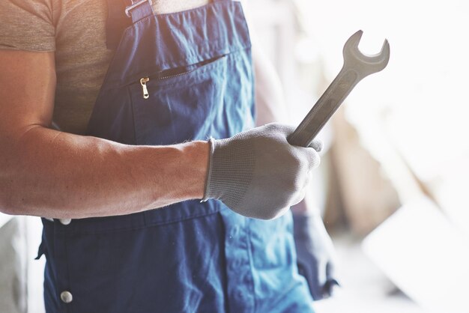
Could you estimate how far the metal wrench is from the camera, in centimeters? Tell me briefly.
Estimated at 101.8 cm.

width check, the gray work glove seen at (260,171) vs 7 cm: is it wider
Yes

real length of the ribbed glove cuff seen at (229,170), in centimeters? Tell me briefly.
Best guess, 9.0 cm.

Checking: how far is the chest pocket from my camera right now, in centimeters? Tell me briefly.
109.9 cm from the camera.

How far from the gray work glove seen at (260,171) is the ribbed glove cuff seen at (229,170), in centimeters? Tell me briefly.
4.0 cm

